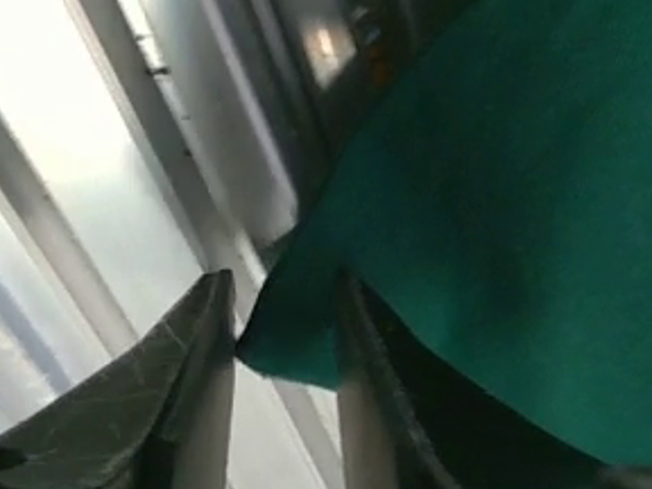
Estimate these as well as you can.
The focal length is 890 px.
Q: Tell me how far into the scene the spot at <528, 105> sits, measured from the camera.
A: 12.2cm
Q: Which is nearer to the camera, would you say: the spot at <528, 75> or the spot at <132, 406>?
A: the spot at <132, 406>
Q: Let me know the depth of the spot at <435, 166>.
A: 13.1cm
Q: How far is the spot at <209, 150> from where the picture was taken?
A: 13.3cm
Q: So is the spot at <71, 220> further from the camera than 8cm, would you say? (Y/N)
A: Y
